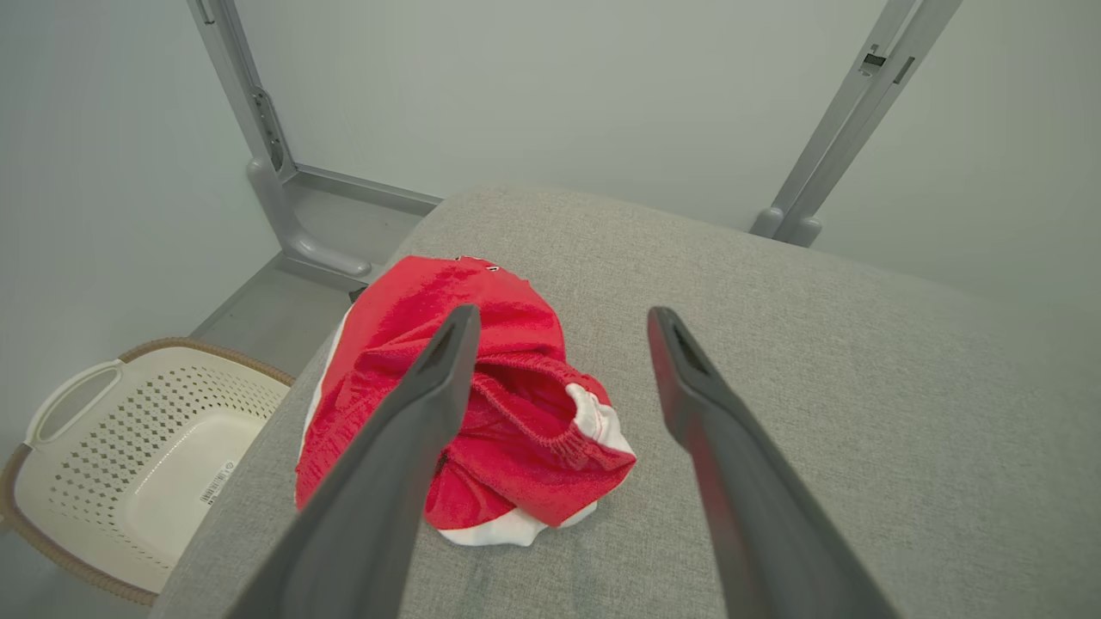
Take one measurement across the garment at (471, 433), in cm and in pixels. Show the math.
Physical size ≈ 14.5 cm
Endpoints: (450, 540), (505, 270)
Size in the image = sqrt((505 - 450)^2 + (540 - 270)^2) = 276 px
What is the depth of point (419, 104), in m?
0.755
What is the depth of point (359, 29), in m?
0.689
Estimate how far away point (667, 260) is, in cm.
39.6
